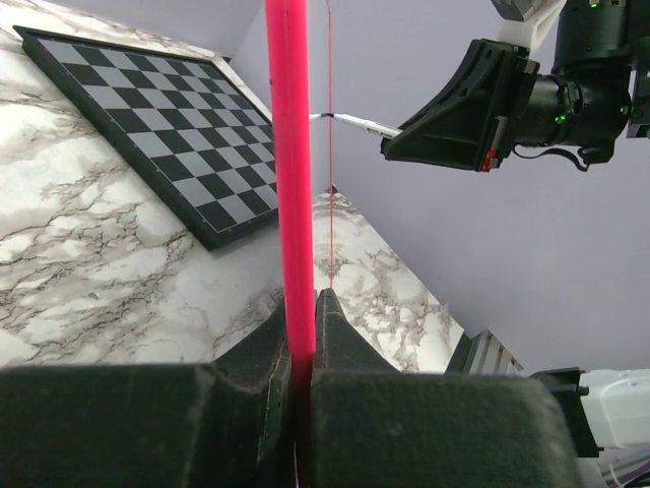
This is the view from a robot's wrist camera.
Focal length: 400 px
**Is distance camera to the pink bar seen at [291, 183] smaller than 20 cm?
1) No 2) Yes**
2) Yes

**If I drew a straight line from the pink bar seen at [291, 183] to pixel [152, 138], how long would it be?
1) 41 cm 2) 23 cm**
1) 41 cm

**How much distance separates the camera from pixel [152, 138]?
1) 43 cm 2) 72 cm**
1) 43 cm

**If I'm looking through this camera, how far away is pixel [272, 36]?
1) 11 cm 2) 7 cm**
2) 7 cm

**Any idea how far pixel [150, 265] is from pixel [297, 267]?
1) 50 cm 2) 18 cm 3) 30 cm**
3) 30 cm

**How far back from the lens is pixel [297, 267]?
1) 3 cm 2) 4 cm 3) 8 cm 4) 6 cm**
3) 8 cm

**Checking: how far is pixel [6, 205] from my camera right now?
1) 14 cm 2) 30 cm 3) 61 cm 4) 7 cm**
2) 30 cm

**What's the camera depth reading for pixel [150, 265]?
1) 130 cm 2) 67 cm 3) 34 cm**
3) 34 cm

